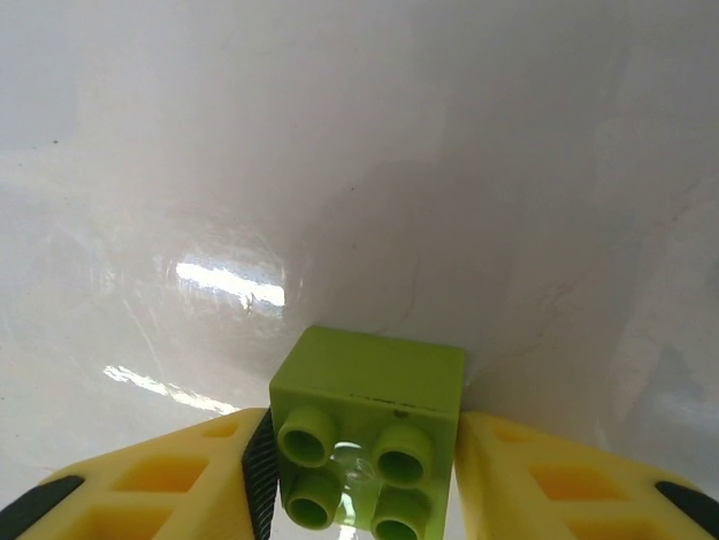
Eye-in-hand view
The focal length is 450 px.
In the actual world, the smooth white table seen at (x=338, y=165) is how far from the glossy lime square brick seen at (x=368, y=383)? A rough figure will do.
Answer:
I'd say 38 millimeters.
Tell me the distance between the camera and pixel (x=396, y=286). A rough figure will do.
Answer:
Depth: 83 millimeters.
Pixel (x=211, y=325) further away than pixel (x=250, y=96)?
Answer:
yes
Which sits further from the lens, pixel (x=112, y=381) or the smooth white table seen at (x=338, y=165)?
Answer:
Pixel (x=112, y=381) is the farther one.
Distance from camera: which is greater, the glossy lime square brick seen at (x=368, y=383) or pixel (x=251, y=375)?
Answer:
Pixel (x=251, y=375), it's more distant.
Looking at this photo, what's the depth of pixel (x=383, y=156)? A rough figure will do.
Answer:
Close to 73 millimeters.
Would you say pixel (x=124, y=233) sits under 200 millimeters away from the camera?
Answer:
yes
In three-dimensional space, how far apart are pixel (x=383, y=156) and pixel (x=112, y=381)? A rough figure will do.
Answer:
That's roughly 94 millimeters.
